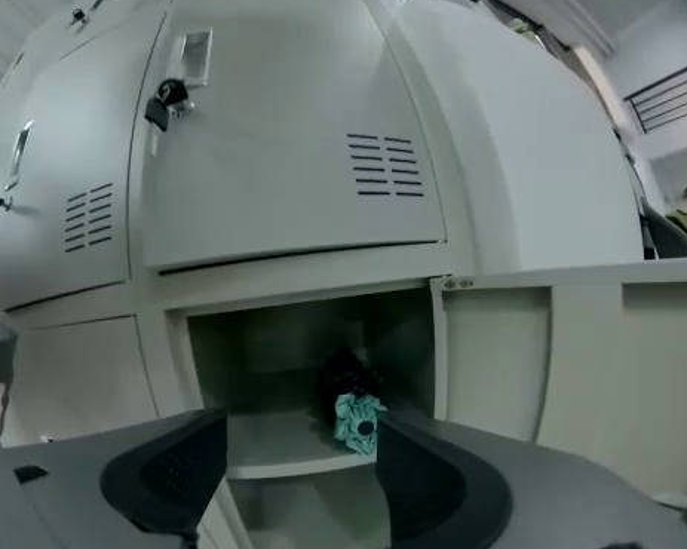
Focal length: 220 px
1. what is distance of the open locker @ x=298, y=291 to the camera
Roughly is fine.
18 centimetres
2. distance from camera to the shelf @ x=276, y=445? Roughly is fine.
23 centimetres
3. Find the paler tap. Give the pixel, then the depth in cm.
no paler tap in this image
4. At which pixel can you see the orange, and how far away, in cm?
not visible
